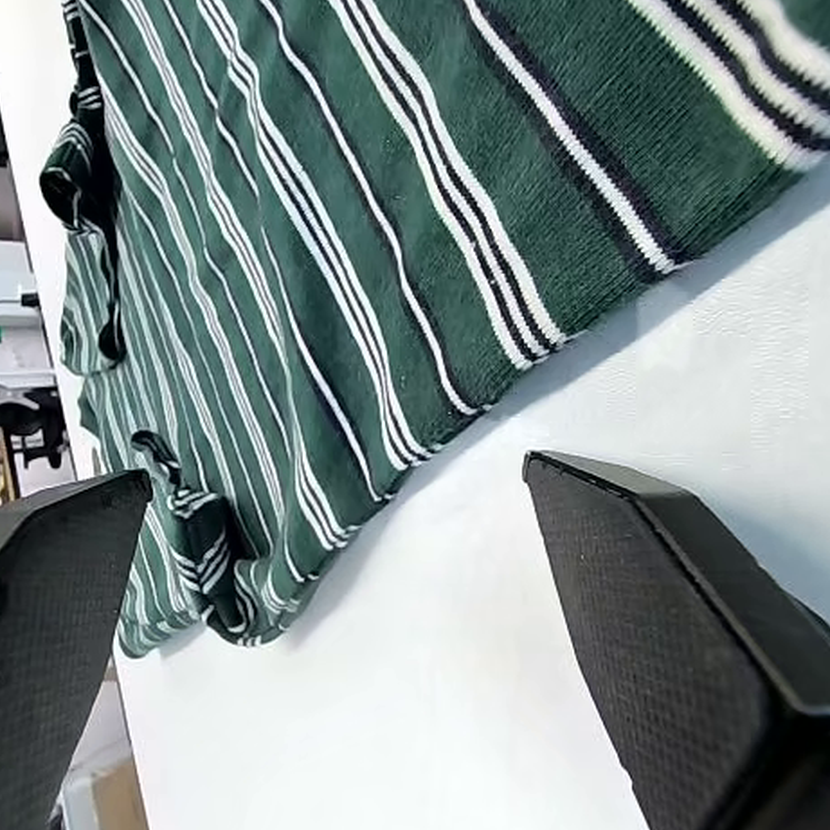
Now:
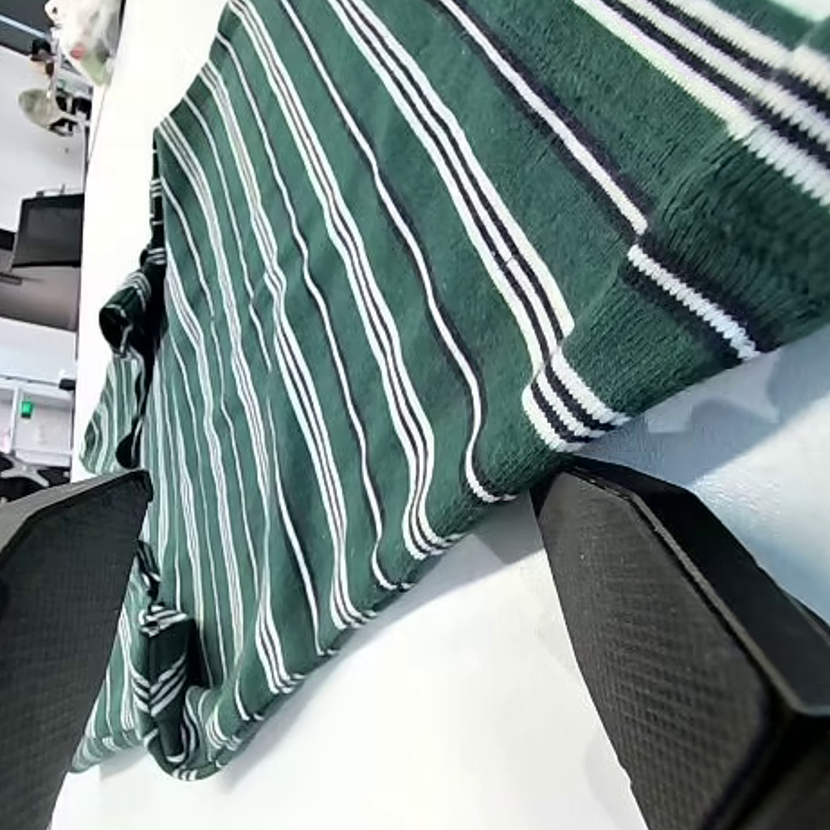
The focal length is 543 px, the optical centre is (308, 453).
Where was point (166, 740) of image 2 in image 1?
[224, 613]
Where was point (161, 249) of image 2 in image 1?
[92, 88]
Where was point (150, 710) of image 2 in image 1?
[201, 588]
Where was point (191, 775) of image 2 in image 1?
[256, 640]
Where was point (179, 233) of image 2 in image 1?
[110, 57]
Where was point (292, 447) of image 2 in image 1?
[303, 276]
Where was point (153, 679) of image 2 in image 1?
[198, 559]
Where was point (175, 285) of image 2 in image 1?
[120, 126]
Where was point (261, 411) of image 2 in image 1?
[256, 247]
